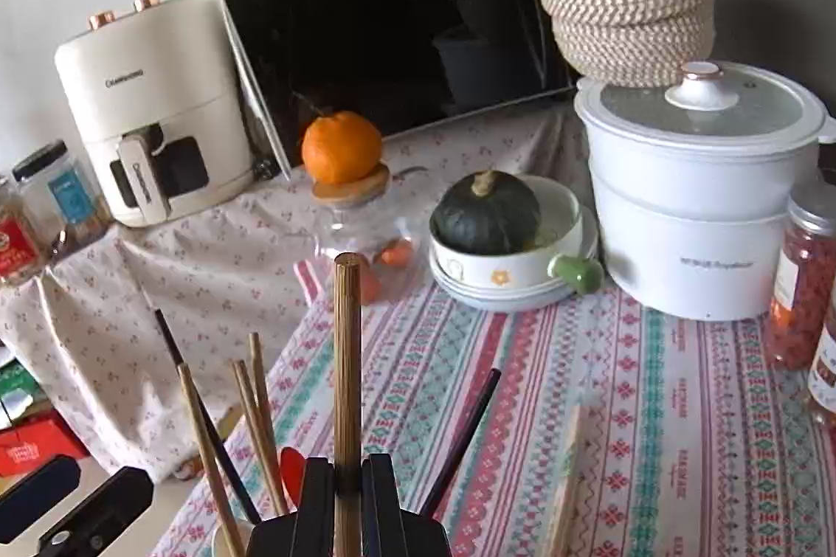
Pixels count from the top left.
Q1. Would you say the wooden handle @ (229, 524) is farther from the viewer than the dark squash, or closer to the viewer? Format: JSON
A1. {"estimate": "closer"}

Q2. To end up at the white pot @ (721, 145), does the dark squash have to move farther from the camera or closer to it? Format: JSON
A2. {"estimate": "closer"}

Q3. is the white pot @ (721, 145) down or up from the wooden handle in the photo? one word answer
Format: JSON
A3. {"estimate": "up"}

